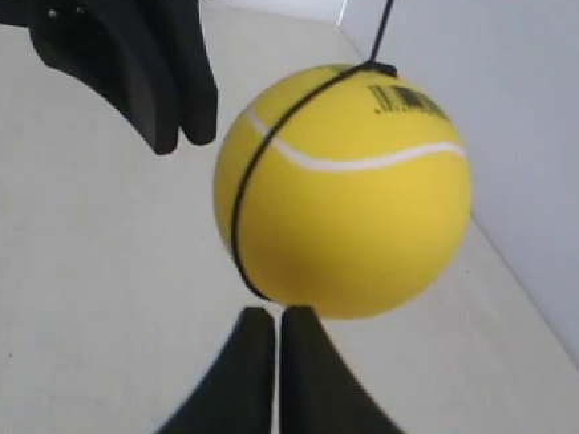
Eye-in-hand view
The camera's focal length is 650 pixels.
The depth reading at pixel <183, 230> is 47.3cm.
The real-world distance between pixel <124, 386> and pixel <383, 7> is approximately 57.0cm.
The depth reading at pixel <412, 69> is 69.3cm.
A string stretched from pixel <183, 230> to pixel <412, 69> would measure 34.6cm.
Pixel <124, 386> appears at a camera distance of 35.8cm.
